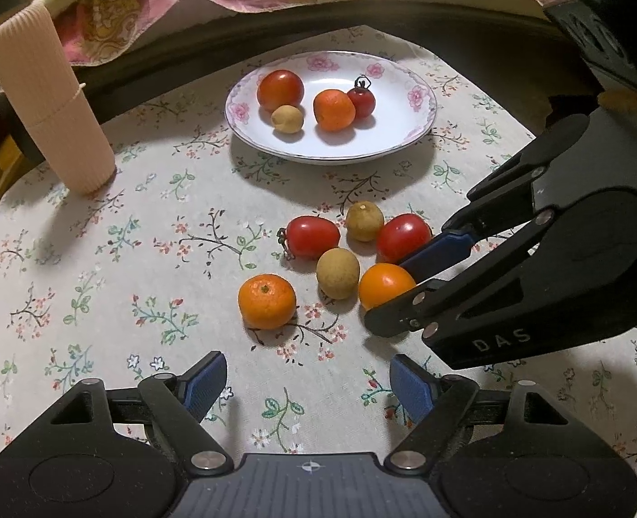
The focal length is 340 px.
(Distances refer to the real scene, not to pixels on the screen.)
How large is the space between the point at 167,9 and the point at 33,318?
0.911 feet

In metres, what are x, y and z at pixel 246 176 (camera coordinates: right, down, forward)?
(-0.057, -0.066, 0.258)

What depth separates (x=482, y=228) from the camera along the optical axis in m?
0.16

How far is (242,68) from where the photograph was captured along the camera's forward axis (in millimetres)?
311

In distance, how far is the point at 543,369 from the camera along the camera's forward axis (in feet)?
0.55

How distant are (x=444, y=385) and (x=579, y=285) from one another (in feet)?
0.18

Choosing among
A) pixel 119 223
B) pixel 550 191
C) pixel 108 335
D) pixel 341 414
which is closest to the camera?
pixel 550 191

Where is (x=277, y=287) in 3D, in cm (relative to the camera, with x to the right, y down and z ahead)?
(-2.2, 1.5, 18.0)

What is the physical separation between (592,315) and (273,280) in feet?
0.50

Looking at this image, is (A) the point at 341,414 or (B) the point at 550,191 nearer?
(B) the point at 550,191

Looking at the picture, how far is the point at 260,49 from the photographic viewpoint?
306 mm

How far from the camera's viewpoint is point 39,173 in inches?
10.65

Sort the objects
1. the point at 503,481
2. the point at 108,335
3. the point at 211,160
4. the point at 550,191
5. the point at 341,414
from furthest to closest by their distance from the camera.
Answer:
1. the point at 211,160
2. the point at 108,335
3. the point at 341,414
4. the point at 550,191
5. the point at 503,481

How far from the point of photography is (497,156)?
0.26m

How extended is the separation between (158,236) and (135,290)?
45 mm

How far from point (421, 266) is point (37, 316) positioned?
275 millimetres

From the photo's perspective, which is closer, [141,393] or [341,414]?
[141,393]

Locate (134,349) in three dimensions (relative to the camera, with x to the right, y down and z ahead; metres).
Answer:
(-0.114, 0.054, 0.182)

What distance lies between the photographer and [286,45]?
0.31 m

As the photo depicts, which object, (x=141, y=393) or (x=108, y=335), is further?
(x=108, y=335)

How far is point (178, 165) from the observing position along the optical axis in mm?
270

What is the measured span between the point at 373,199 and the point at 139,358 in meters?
0.19

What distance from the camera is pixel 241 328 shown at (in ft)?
0.63
